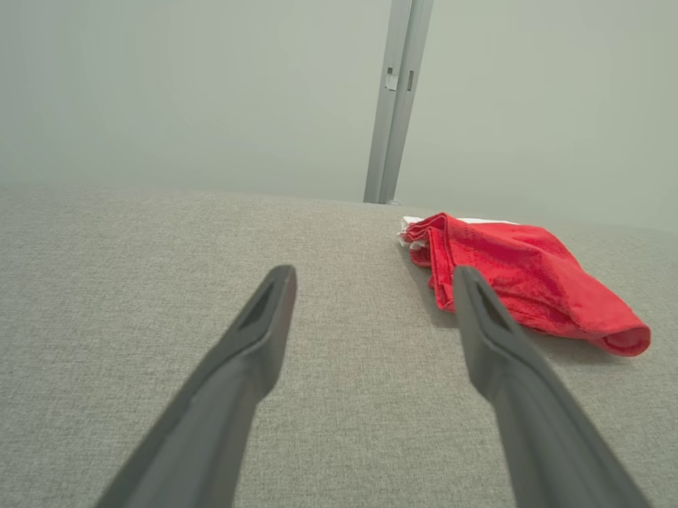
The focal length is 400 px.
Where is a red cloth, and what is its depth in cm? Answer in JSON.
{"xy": [554, 296], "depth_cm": 28.0}
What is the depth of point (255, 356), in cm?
7.8
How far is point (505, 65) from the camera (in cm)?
73.7
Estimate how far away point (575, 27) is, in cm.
71.4
